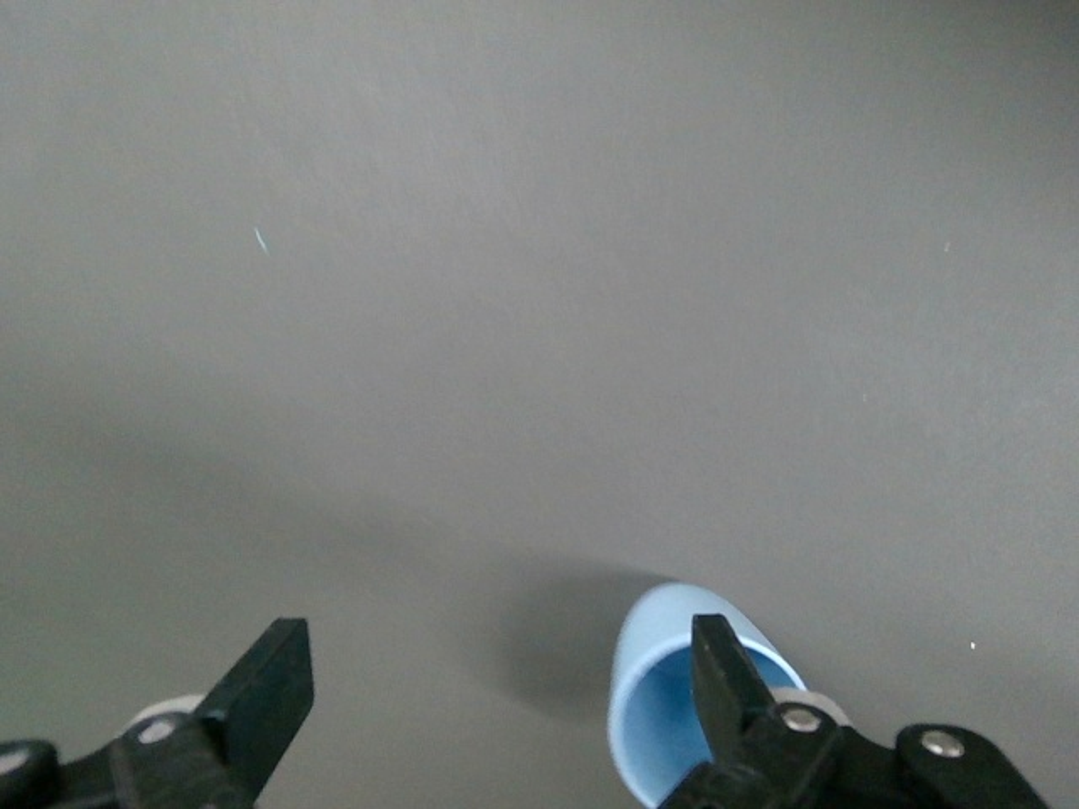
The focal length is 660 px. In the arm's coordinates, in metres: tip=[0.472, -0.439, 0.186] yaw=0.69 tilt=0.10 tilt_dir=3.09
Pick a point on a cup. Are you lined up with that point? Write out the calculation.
Cup: pixel (649, 762)
Spot straight below the gripper: (552, 517)
Error right in the picture ≈ 0.044 m
Error up in the picture ≈ -0.084 m
Picture right, in the arm's axes = (cos(yaw), sin(yaw)) = (cos(0.69), sin(0.69)) = (0.771, 0.637)
Picture up, in the arm's axes = (-sin(yaw), cos(yaw)) = (-0.637, 0.771)
Move = error right × picture right + error up × picture up = 0.044 × (0.771, 0.637) + (-0.084) × (-0.637, 0.771) = (0.087, -0.037) m
New position = tip + move = (0.472, -0.439) + (0.087, -0.037) = (0.559, -0.476) m
Length of the move = √(0.087² + (-0.037)²) = 0.095 m
Lined up (within 0.02 m)? 0.095 ≥ 0.02, so no
